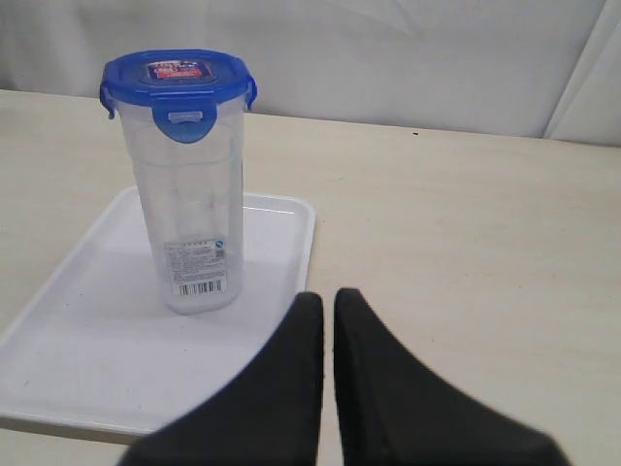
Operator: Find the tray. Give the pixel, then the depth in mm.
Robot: <79, 339>, 336 millimetres
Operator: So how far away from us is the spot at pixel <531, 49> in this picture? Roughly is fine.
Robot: 611 millimetres.
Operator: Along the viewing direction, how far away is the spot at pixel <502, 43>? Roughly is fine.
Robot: 611 millimetres.
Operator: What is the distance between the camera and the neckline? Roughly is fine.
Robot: The camera can't see the neckline from here.
